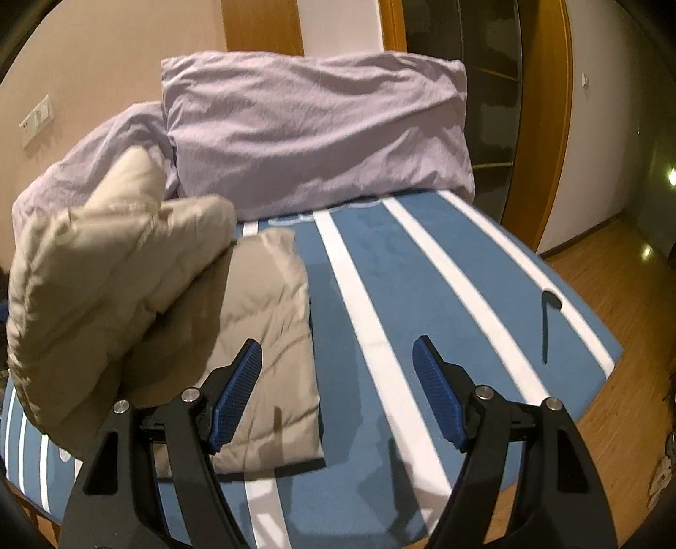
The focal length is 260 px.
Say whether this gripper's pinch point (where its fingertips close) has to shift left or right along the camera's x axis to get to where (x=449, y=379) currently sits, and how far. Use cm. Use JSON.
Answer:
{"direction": "right", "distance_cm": 3.8}

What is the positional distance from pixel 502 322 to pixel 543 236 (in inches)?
59.61

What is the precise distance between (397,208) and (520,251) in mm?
229

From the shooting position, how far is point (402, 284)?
0.31 metres

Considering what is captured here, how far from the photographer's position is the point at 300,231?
423mm

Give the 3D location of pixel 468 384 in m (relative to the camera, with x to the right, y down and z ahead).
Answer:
(0.046, 0.039, 0.076)

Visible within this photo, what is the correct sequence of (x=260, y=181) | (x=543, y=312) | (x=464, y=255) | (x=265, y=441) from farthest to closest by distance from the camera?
(x=260, y=181), (x=464, y=255), (x=543, y=312), (x=265, y=441)

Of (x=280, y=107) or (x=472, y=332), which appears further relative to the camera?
(x=280, y=107)

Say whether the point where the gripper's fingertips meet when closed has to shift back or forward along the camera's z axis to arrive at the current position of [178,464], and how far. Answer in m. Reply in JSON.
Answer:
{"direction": "back", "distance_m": 0.088}

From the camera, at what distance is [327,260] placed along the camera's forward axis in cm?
36.1

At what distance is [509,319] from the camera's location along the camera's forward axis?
248 millimetres

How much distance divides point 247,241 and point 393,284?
17.7cm

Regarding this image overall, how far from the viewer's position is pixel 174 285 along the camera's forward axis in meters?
0.18

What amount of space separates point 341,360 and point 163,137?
0.54 meters

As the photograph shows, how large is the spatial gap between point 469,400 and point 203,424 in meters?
0.08

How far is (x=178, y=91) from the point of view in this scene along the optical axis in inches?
13.12

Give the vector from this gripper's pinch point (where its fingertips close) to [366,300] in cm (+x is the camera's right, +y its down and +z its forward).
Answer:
(3.2, -0.6, 16.9)

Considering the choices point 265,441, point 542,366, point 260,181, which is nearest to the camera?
point 265,441

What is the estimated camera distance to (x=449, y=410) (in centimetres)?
7.0

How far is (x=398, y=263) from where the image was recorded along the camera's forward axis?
13.38 inches

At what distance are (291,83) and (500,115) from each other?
126.0 cm

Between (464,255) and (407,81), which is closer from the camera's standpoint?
(464,255)

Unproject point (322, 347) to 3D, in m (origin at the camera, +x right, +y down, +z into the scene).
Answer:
(-0.016, 0.074, 0.256)

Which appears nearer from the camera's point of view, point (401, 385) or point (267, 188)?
point (401, 385)

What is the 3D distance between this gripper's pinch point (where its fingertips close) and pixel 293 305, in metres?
0.09

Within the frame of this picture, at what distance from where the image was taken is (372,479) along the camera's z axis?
0.15 metres

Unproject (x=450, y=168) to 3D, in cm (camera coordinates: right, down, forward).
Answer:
(25.0, -23.6, 50.6)
